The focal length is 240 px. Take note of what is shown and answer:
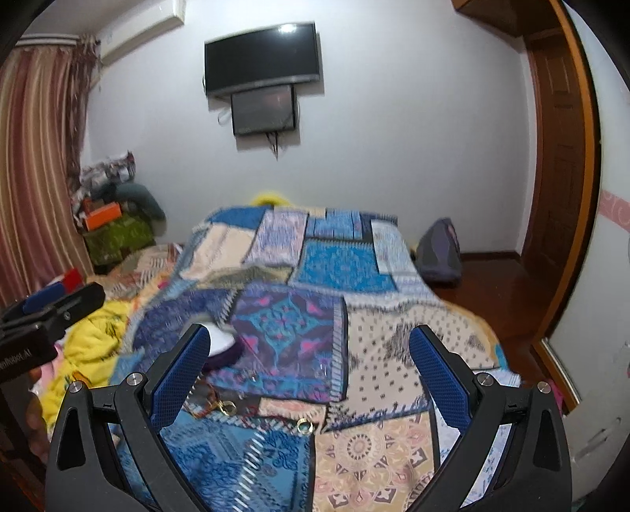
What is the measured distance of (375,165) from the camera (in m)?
1.439

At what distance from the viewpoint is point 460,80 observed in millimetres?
1072

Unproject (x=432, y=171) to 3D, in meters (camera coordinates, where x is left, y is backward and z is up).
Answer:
(-0.846, -1.414, 0.601)

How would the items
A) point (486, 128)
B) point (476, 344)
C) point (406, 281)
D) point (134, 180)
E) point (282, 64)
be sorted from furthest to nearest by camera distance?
point (134, 180) → point (486, 128) → point (282, 64) → point (406, 281) → point (476, 344)

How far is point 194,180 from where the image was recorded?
1545 millimetres

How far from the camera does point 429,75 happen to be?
43.26 inches

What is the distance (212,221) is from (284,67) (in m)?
1.074

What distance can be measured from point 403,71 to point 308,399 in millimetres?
1738

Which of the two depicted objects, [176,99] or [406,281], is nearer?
[406,281]

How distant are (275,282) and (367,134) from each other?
1.250m

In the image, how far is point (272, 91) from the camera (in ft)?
3.908

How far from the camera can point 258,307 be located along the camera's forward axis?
425 mm

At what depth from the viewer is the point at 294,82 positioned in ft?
3.830

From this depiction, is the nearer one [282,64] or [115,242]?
[282,64]

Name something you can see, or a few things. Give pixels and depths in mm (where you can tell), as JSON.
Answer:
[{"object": "bracelet", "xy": [213, 402]}, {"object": "dark bag", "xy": [439, 252], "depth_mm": 1383}, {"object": "box", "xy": [223, 347], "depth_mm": 339}]

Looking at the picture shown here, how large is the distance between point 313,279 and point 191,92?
1.594m

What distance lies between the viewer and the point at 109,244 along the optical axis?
1.290 metres

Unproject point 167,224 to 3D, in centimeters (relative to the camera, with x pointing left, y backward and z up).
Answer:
(111.4, -170.8, 28.8)
